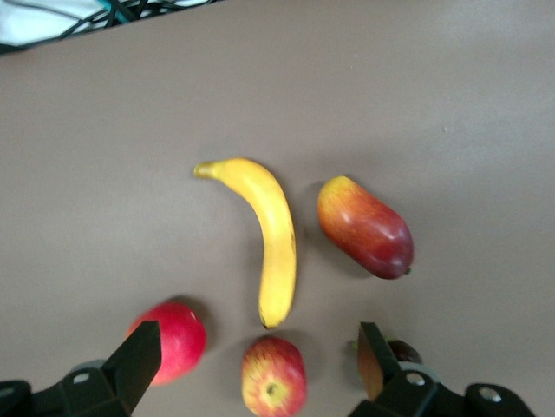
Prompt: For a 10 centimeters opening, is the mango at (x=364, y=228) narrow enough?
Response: yes

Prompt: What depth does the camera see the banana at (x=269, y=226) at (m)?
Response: Depth: 0.336 meters.

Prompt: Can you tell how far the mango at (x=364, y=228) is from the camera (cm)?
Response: About 32.2 centimeters from the camera.

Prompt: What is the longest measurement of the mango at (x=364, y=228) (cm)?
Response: Looks like 11.7 centimeters.

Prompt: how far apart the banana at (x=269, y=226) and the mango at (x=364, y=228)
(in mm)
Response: Just about 93 millimeters.

